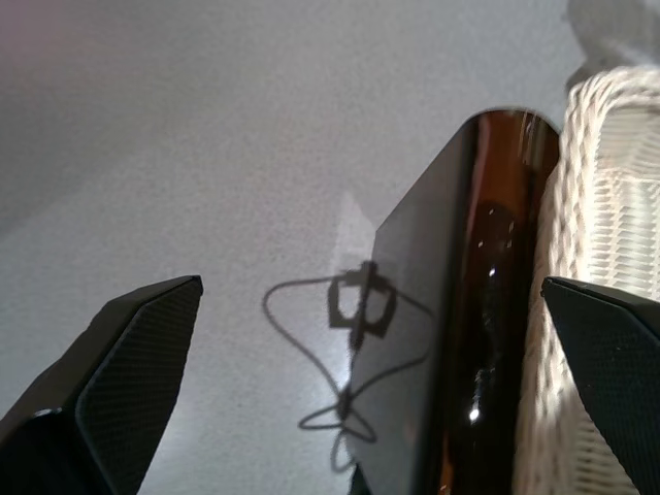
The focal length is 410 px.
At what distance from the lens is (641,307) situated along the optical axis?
0.264 feet

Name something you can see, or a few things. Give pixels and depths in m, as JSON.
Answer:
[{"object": "dark glossy panel", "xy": [454, 310], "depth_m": 0.250}]

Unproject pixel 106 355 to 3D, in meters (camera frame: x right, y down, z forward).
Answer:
(-0.039, 0.018, 0.071)

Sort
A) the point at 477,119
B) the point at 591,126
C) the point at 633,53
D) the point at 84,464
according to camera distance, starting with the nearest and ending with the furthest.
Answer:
the point at 84,464 < the point at 591,126 < the point at 477,119 < the point at 633,53

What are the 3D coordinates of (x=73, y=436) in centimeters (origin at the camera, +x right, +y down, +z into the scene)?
(-3.8, 2.8, 6.0)

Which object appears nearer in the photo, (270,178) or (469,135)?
(469,135)

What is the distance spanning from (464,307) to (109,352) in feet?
0.69

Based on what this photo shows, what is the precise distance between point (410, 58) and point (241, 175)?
0.32 m

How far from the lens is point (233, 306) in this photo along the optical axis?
0.58 m

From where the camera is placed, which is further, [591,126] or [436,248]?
[436,248]

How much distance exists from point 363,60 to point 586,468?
1.932 ft

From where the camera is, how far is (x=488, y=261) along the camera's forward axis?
0.785 feet

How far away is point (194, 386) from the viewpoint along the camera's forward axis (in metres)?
0.58

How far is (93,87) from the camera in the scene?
0.68 m

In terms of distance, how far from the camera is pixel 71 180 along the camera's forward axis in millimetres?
646

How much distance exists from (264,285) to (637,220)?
44.9 centimetres

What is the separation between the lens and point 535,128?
0.24 meters

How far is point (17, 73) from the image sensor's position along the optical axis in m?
0.70
